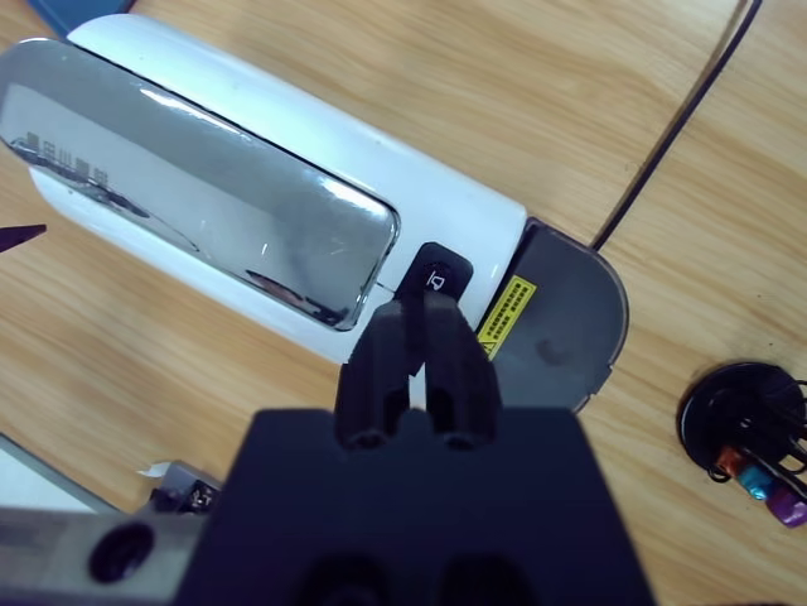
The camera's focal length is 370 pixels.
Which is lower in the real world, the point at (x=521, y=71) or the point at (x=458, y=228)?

The point at (x=521, y=71) is lower.

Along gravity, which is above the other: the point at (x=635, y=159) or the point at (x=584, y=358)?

The point at (x=584, y=358) is higher.

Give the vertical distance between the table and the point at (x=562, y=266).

Its height is 6.7 inches.

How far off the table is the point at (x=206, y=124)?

Its height is 8.6 inches.

